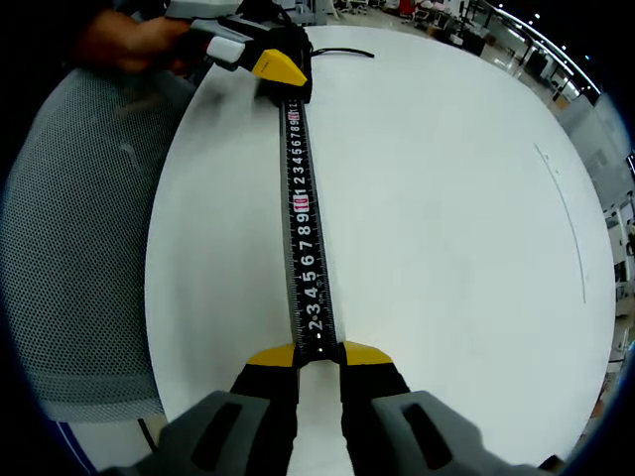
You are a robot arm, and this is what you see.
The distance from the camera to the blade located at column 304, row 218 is 0.136 m.
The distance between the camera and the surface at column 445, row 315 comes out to 0.131 m.
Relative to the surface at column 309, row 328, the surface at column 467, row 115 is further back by 0.082 m.
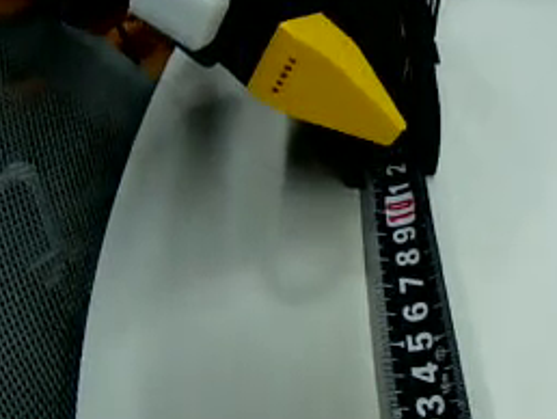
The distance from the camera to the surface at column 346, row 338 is 0.151 m.
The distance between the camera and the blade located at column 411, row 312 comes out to 0.133 m.
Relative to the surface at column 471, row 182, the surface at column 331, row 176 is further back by 0.028 m.
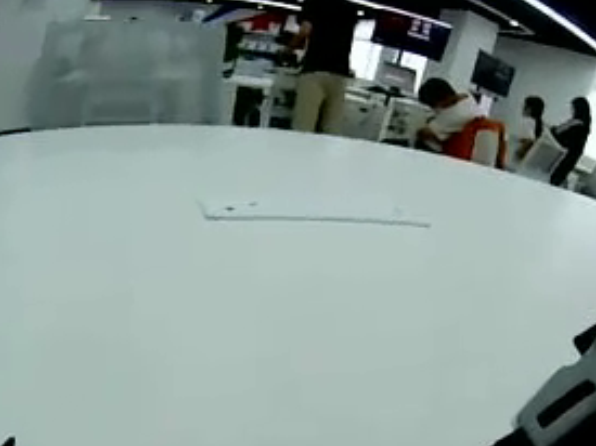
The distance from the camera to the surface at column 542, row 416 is 0.156 m.
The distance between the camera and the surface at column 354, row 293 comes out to 0.373 m.
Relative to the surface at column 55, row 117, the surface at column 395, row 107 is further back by 2.615 m.
